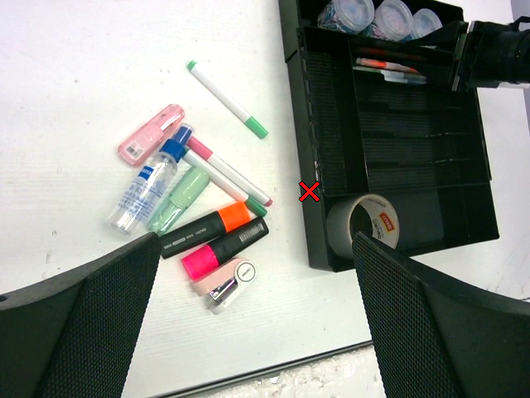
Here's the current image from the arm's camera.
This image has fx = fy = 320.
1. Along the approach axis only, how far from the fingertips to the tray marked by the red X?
19.3 centimeters
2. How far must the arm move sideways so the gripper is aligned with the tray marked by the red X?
5.7 centimeters right
